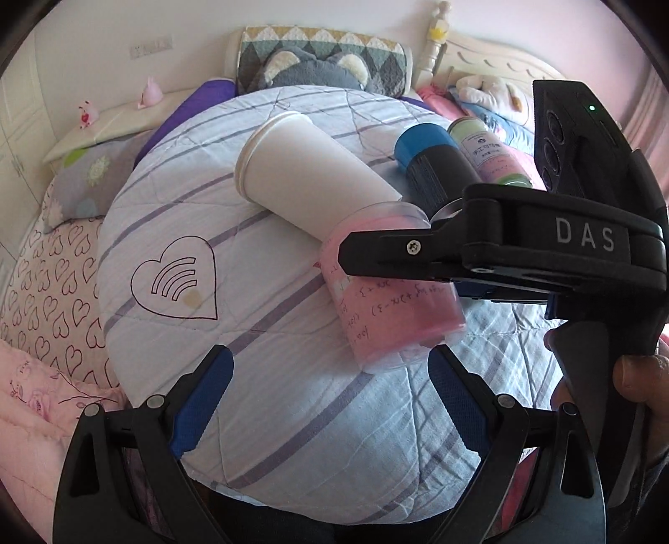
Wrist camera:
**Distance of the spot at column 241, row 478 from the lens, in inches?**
3.8 in.

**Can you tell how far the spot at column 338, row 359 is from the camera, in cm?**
13.8 cm.

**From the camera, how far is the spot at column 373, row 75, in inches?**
30.7 in.

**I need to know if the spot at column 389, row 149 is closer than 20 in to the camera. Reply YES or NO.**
YES.

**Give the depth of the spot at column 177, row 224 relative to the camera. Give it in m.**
0.169 m.

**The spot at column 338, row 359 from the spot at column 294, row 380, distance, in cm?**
2.7 cm.

